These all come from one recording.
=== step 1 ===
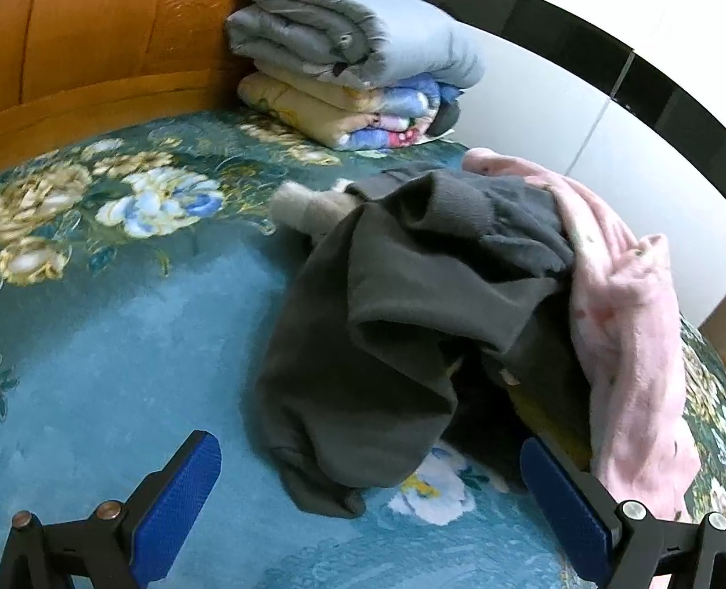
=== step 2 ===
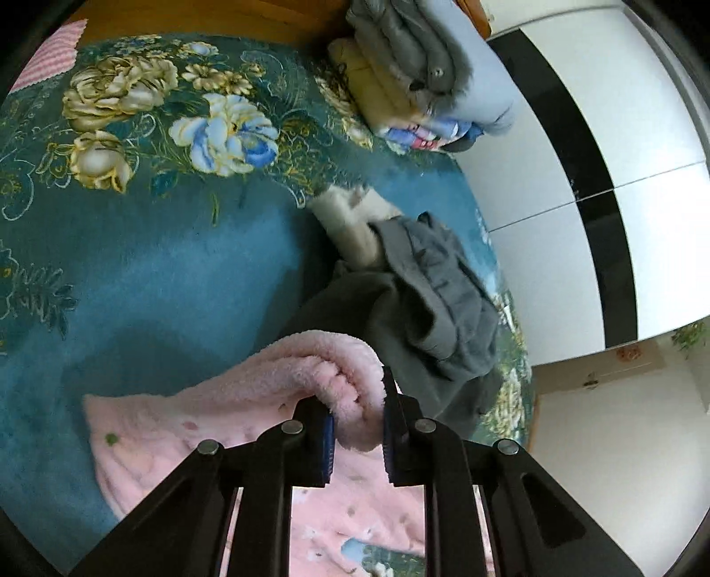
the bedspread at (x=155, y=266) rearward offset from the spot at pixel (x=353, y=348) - 14.0 centimeters
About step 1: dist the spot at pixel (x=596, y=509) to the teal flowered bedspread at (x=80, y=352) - 37.1 centimeters
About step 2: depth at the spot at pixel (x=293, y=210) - 41.3 centimeters
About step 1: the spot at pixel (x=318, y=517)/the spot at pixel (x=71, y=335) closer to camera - the spot at pixel (x=318, y=517)
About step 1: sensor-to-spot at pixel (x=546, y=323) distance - 23.7 centimeters
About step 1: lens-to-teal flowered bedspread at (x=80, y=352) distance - 25.0 centimeters
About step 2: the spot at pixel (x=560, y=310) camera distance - 141.9 centimeters
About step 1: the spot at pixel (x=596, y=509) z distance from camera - 5.9 centimeters
